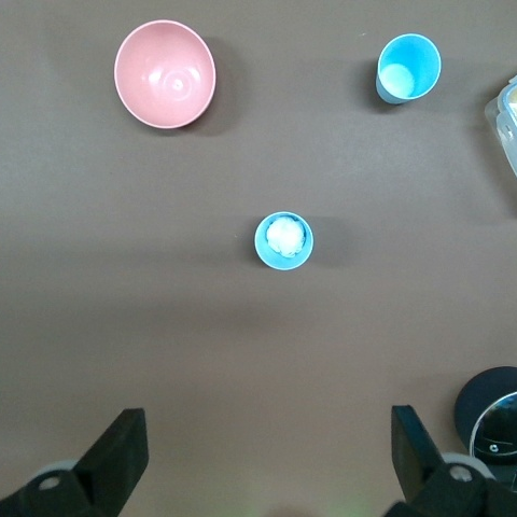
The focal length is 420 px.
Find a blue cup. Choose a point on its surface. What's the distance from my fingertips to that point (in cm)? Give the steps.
Where the fingertips would meet: at (270, 411), depth ≈ 16.4 cm
Blue cup: at (408, 70), depth ≈ 57.1 cm
Ahead = object depth - fingertip depth = 57.1 - 16.4 = 40.7 cm
Right of the fingertips ≈ 16.4 cm
Down from the fingertips ≈ -32.1 cm
Total distance = √(ahead² + right² + down²) = √(40.7² + 16.4² + (-32.1)²) = 54.4 cm
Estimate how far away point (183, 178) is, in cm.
61.6
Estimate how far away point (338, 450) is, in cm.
67.8
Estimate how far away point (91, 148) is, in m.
0.613
